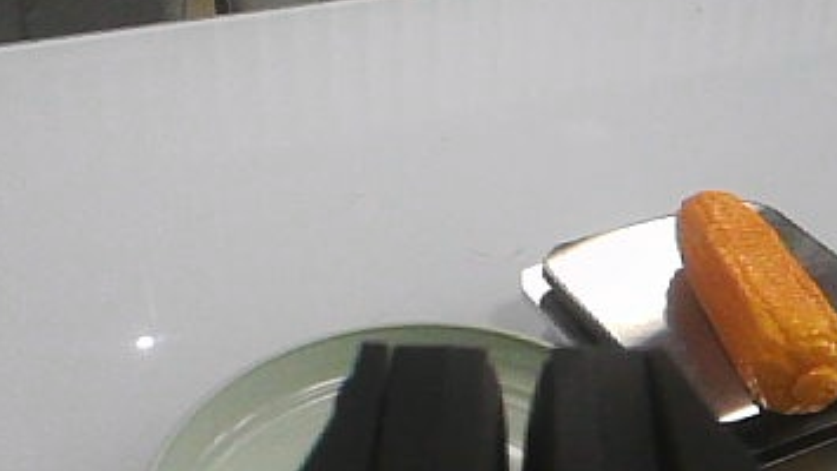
Which side edge of the image, right or left, would the plate seen at 225,467 reach if pushed sideways along the longest route out? right
To move the plate seen at 225,467 away from the middle of the image, do I slide it right or left? left
Would taping a card over the left half of the image leave the corn mostly uncovered? yes
